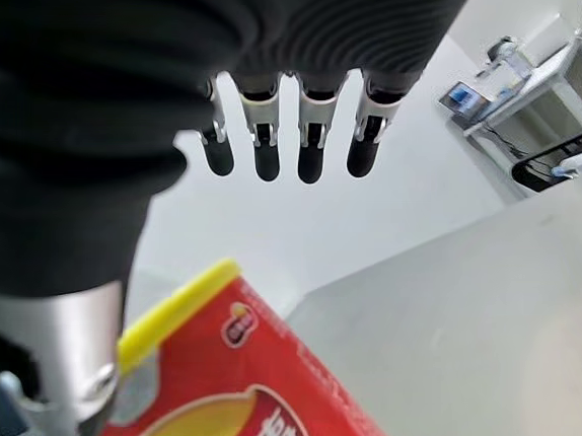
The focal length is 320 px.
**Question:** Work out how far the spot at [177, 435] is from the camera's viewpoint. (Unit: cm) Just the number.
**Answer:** 12.1

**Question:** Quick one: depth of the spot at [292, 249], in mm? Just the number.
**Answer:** 965

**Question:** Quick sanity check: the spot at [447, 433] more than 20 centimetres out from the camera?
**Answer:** yes

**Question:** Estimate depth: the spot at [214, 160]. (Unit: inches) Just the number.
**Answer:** 7.1

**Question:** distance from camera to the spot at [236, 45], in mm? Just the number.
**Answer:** 58

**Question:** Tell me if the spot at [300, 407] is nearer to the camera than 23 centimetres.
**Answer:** yes

